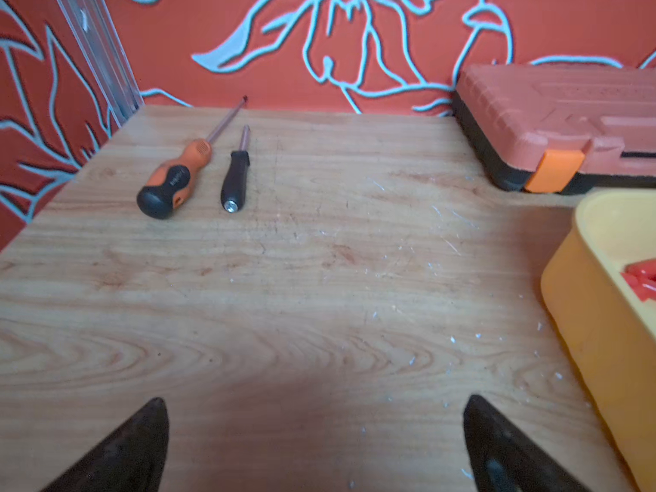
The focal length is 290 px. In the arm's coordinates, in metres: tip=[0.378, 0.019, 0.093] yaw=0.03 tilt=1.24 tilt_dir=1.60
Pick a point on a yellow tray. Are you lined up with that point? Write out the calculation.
Yellow tray: at (610, 355)
Spot straight below the gripper: (313, 462)
Offset right in the image ~ 0.153 m
Offset up in the image ~ 0.036 m
Image right, in the arm's axes = (cos(yaw), sin(yaw)) = (cos(0.03), sin(0.03)) = (1.000, 0.030)
Image up, in the arm's axes = (-sin(yaw), cos(yaw)) = (-0.030, 1.000)
Move = offset right * image right + offset up * image up = 0.153 * (1.000, 0.030) + 0.036 * (-0.030, 1.000) = (0.152, 0.041) m
Goal = tip + move = (0.378, 0.019) + (0.152, 0.041) = (0.530, 0.060) m
Distance to move = sqrt(0.152**2 + 0.041**2) = 0.157 m
Lined up (within 0.02 m)? 0.157 >= 0.02, so no
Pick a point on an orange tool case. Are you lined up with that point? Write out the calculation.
Orange tool case: at (588, 122)
Spot straight below the gripper: (313, 462)
Offset right in the image ~ 0.261 m
Offset up in the image ~ 0.241 m
Image right, in the arm's axes = (cos(yaw), sin(yaw)) = (cos(0.03), sin(0.03)) = (1.000, 0.030)
Image up, in the arm's axes = (-sin(yaw), cos(yaw)) = (-0.030, 1.000)
Move = offset right * image right + offset up * image up = 0.261 * (1.000, 0.030) + 0.241 * (-0.030, 1.000) = (0.254, 0.249) m
Goal = tip + move = (0.378, 0.019) + (0.254, 0.249) = (0.632, 0.268) m
Distance to move = sqrt(0.254**2 + 0.249**2) = 0.356 m
Lined up (within 0.02 m)? 0.356 >= 0.02, so no
